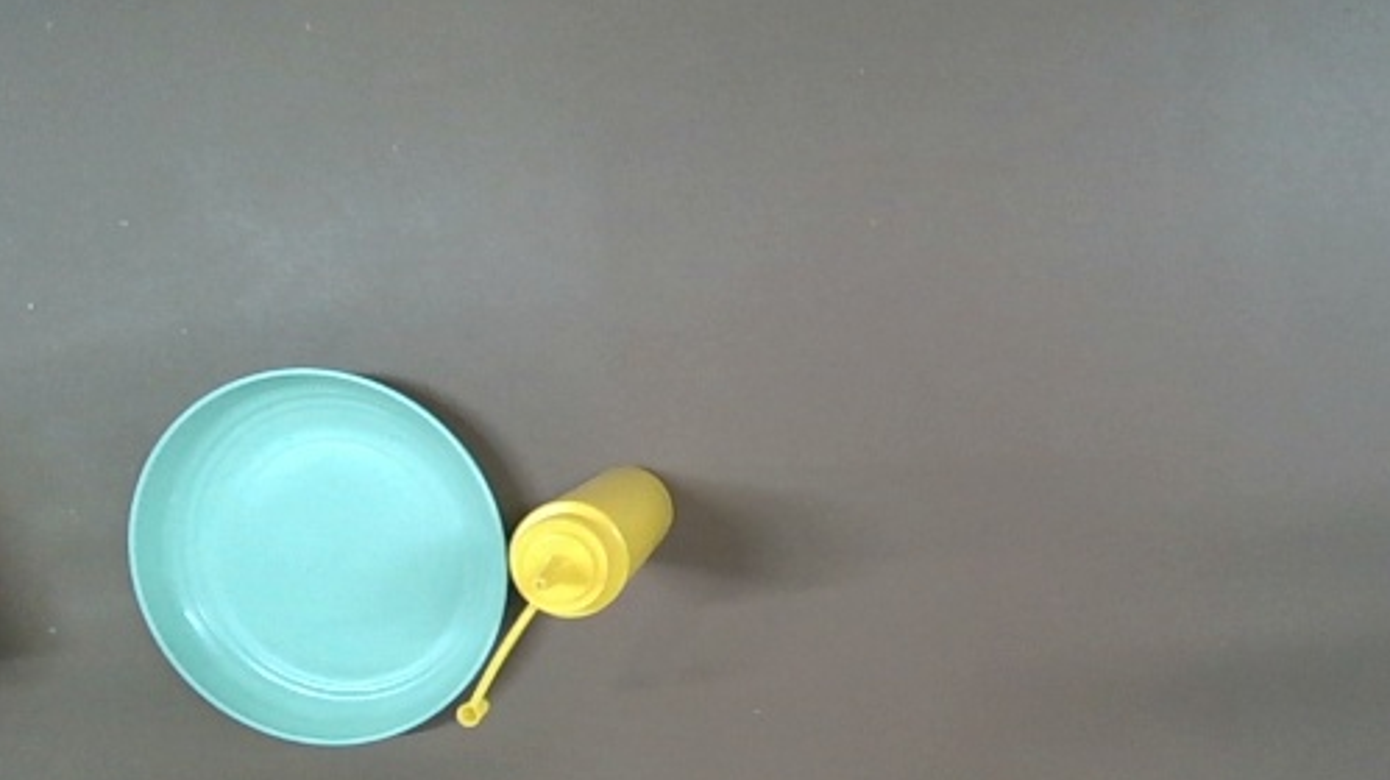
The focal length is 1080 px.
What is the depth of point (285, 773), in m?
0.599
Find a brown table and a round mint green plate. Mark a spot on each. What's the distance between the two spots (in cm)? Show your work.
Brown table: at (1096, 252), depth ≈ 53.7 cm
Round mint green plate: at (316, 555), depth ≈ 57.2 cm
Offset in the image plane ≈ 43.4 cm
Depth offset = 57.2 - 53.7 = 3.5 cm
Total distance = √(offset in the image plane² + depth offset²) = √(43.4² + 3.5²) = 43.5 cm
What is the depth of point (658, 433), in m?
0.558
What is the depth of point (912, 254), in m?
0.539
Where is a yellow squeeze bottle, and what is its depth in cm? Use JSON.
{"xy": [591, 539], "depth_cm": 42.6}
